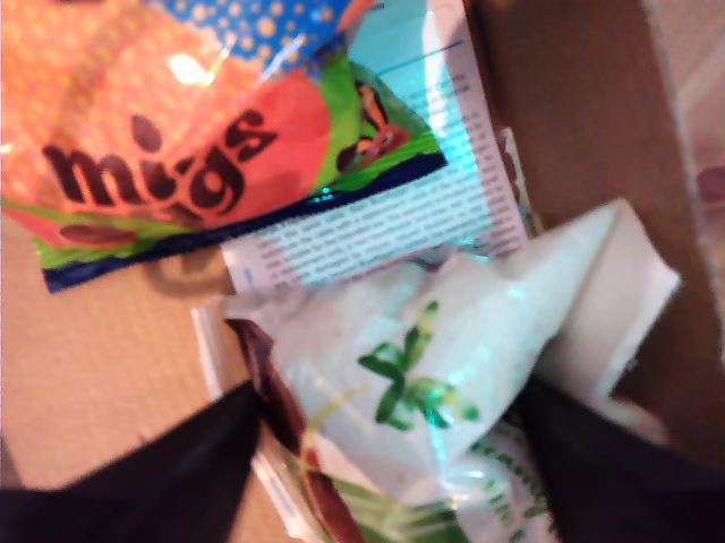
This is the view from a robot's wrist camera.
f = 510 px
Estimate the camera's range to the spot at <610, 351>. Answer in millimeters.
101 mm

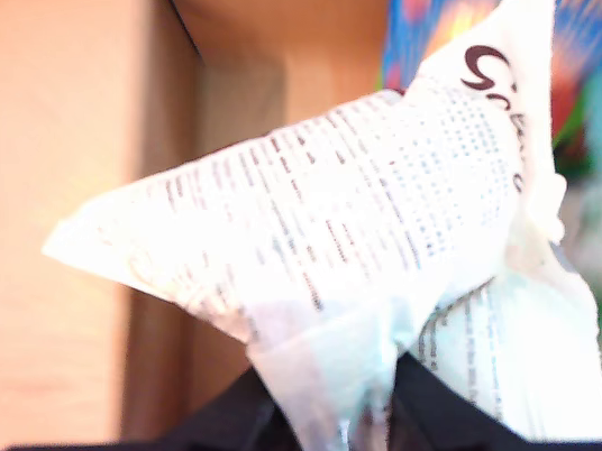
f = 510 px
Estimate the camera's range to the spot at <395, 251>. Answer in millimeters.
102 mm

